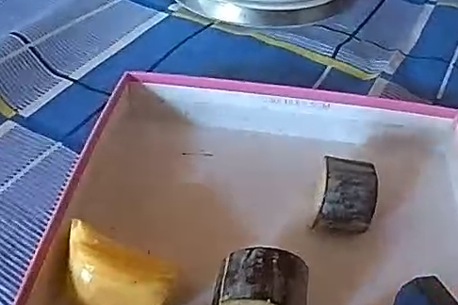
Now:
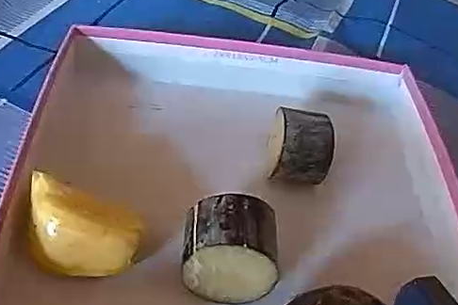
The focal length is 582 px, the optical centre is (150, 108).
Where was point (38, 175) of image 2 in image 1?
[76, 223]
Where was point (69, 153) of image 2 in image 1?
[115, 199]
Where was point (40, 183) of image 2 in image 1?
[78, 231]
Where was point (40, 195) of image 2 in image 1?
[77, 242]
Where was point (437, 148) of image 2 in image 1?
out of view
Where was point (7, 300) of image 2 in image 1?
out of view
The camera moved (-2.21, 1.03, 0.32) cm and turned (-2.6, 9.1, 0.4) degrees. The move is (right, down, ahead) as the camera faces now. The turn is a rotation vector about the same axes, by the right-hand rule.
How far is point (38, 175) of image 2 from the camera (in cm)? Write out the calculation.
In image 1: (76, 223)
Lens distortion: small
Corrected for the turn = (76, 223) rotated by (2.6, -9.1, -0.4) degrees = (-19, 200)
Shift in x = -19 - 38 = -57 px
Pixels from centre = -19 - 150 = -169 px
Depth = (focal length × move right - pixels from centre × move ahead) / shift = (582 × (-2.21) - (-169) × 0.32) / (-57) = (-1286.22 - (-54.08)) / (-57) = -1232.14 / (-57) = 21.6 cm
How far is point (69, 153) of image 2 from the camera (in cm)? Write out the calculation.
In image 1: (115, 199)
Lens distortion: small
Corrected for the turn = (115, 199) rotated by (2.6, -9.1, -0.4) degrees = (22, 174)
Shift in x = 22 - 69 = -47 px
Pixels from centre = 22 - 150 = -128 px
Depth = (focal length × move right - pixels from centre × move ahead) / shift = (582 × (-2.21) - (-128) × 0.32) / (-47) = (-1286.22 - (-40.96)) / (-47) = -1245.26 / (-47) = 26.5 cm
